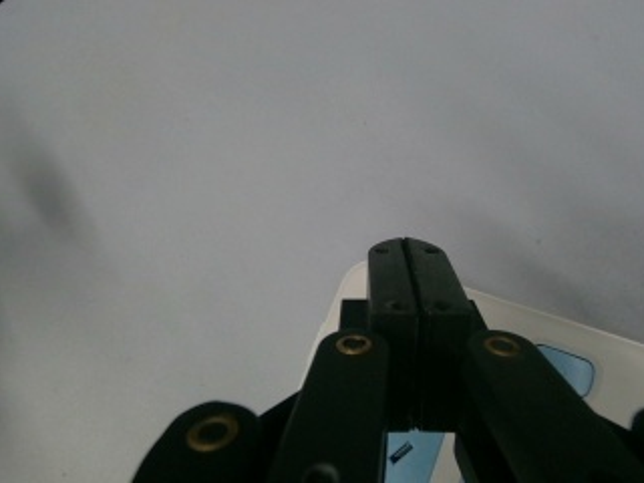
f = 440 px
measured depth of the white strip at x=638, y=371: 12 centimetres
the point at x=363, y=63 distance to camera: 22 centimetres
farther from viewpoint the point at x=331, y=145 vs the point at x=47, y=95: the point at x=47, y=95
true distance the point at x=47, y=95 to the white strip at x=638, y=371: 35 centimetres
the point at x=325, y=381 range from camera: 6 centimetres
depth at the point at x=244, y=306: 20 centimetres
